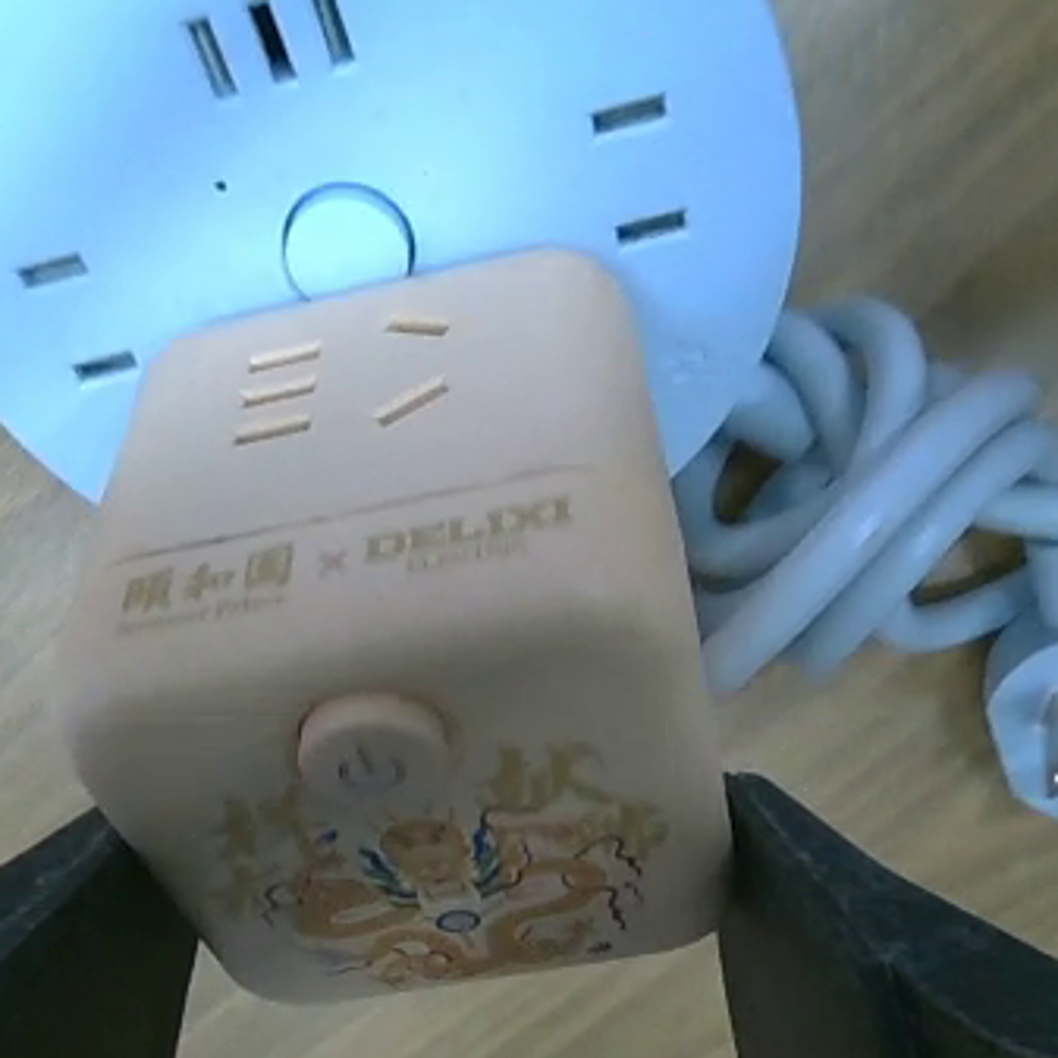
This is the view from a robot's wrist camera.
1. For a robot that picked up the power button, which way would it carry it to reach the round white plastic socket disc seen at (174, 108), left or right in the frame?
left
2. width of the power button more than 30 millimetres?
no
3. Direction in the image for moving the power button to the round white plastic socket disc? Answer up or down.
up
